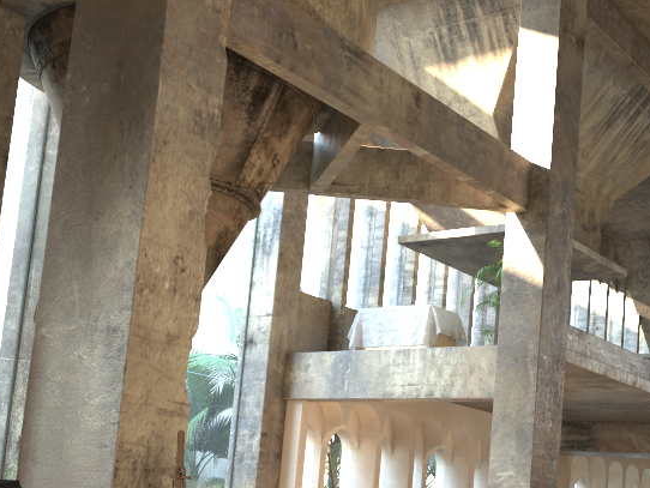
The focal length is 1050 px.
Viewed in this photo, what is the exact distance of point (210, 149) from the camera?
804 cm

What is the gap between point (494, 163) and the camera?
12995 millimetres

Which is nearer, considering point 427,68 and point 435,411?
point 427,68

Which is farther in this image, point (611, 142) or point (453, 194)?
point (611, 142)

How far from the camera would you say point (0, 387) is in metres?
38.8

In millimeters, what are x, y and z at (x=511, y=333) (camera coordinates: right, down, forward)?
(2368, 1134, 13258)

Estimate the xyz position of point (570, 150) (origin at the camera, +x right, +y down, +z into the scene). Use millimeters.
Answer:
(3234, -1226, 13993)

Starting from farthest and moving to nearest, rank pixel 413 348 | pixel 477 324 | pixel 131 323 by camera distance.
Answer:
1. pixel 477 324
2. pixel 413 348
3. pixel 131 323

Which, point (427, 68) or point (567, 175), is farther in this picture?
point (427, 68)

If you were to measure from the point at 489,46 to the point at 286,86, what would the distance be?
220 inches

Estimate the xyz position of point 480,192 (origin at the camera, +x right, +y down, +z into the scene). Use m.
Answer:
(1.99, -0.65, 13.61)

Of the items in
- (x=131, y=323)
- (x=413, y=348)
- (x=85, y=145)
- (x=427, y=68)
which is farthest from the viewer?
(x=427, y=68)

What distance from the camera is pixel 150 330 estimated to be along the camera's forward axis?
292 inches

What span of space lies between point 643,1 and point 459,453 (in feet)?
28.3

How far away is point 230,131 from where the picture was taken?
11.0 metres

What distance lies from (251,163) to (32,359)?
4.01 m

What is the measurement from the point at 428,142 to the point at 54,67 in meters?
4.00

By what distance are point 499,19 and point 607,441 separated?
858 centimetres

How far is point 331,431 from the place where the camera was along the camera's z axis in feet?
54.6

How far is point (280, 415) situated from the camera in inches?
627

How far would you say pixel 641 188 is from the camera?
21747 mm

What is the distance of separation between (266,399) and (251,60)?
6.96 meters

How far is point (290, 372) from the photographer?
630 inches
